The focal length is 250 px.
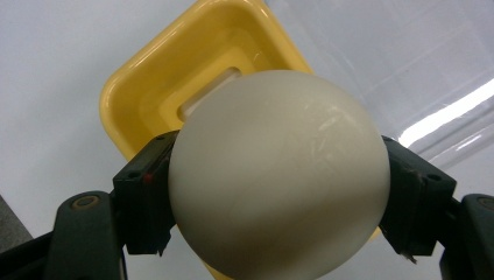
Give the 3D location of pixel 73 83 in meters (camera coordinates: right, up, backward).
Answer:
(-0.111, 0.036, -0.160)

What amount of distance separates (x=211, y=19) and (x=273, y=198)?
8.6 centimetres

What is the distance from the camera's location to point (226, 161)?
0.222ft

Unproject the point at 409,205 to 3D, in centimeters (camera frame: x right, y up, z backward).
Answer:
(4.5, -1.8, -6.9)

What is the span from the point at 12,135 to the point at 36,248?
0.517ft

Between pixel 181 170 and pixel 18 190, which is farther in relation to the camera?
pixel 18 190

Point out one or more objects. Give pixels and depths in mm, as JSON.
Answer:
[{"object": "white egg-shaped ball", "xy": [280, 175], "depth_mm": 66}, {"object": "yellow rectangular tray", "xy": [175, 76], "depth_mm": 133}]

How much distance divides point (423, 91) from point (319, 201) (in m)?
0.109

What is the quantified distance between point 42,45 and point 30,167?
8.2 centimetres

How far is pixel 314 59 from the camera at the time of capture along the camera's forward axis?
13.9 centimetres

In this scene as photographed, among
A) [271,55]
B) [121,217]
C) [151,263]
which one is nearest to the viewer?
[121,217]

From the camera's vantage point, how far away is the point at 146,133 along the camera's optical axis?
0.133m

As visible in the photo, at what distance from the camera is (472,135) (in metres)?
0.135

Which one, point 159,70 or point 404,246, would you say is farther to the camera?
point 159,70

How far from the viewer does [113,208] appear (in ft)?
0.217

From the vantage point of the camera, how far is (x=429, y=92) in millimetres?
134

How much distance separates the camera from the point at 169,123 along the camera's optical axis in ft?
0.466

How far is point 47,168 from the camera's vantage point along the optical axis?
0.170 m
